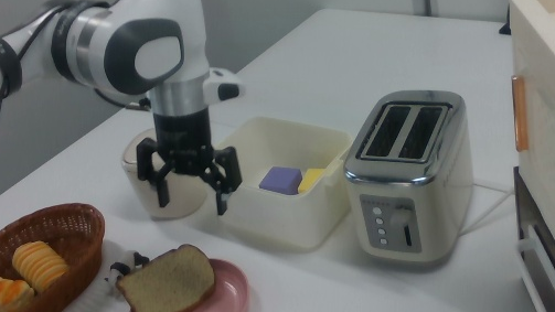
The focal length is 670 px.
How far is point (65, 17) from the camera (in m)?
0.783
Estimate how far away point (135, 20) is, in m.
0.757
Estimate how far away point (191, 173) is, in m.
0.938
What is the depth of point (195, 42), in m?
0.836
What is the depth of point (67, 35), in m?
0.768
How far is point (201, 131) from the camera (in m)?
0.897
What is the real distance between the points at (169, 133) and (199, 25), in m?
0.151
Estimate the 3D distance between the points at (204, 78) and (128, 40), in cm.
14.5
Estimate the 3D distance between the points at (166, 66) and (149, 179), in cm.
24.2
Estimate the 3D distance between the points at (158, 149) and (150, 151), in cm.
1.9
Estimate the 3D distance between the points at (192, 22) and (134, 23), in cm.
9.0
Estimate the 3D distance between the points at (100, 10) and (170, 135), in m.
0.188
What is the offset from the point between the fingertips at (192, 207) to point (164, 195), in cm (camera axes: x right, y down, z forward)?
-4.1, -1.7, 0.5
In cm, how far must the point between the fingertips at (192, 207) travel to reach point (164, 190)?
4.8
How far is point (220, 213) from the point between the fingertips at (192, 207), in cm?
5.0
